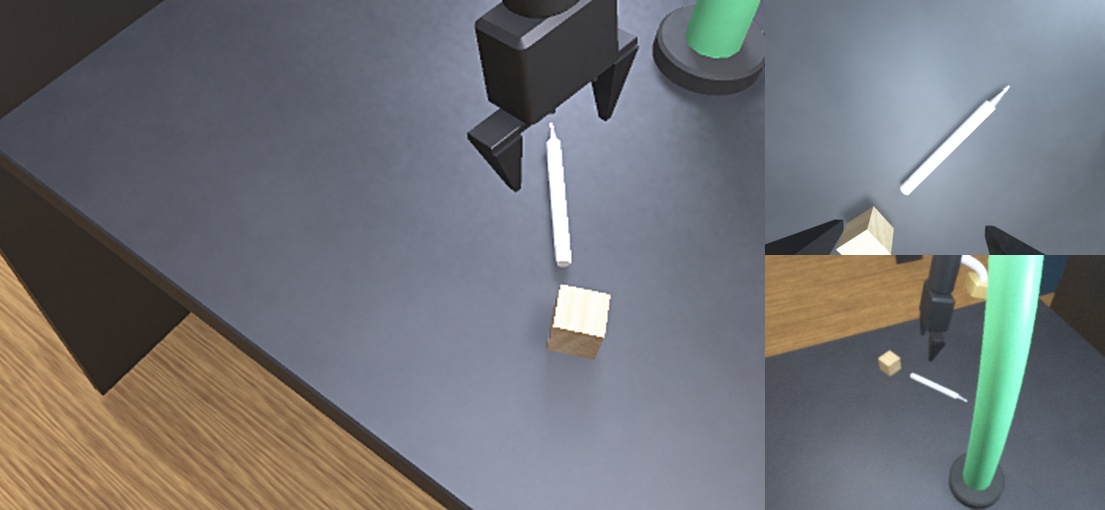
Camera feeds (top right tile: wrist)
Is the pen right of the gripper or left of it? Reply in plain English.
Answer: I'd say right.
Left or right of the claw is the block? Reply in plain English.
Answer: Left, I think.
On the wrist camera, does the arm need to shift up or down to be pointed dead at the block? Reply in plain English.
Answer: Down from the camera's view.
